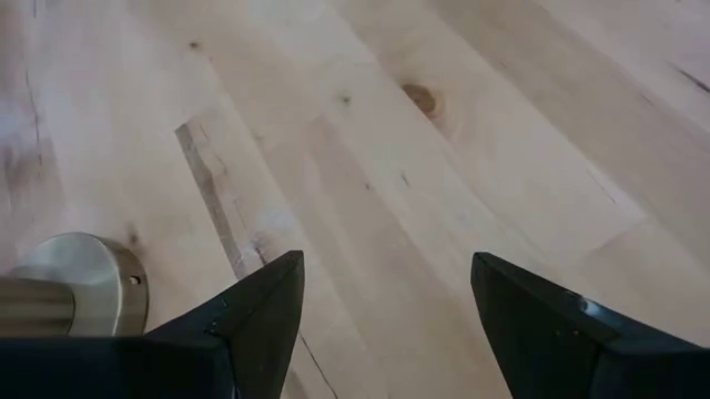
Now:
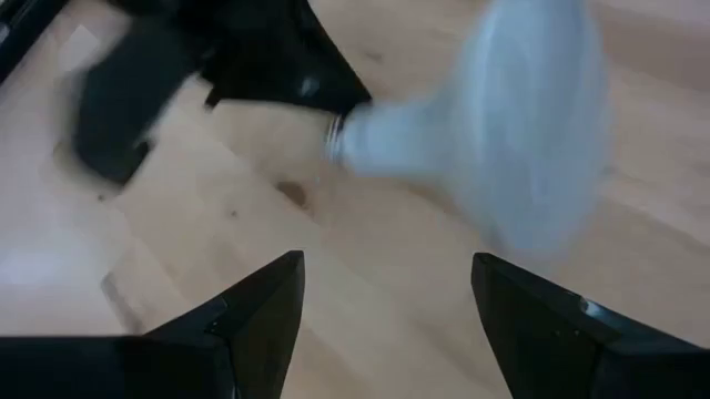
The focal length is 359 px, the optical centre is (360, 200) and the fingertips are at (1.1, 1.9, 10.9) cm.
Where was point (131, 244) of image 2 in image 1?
[216, 96]
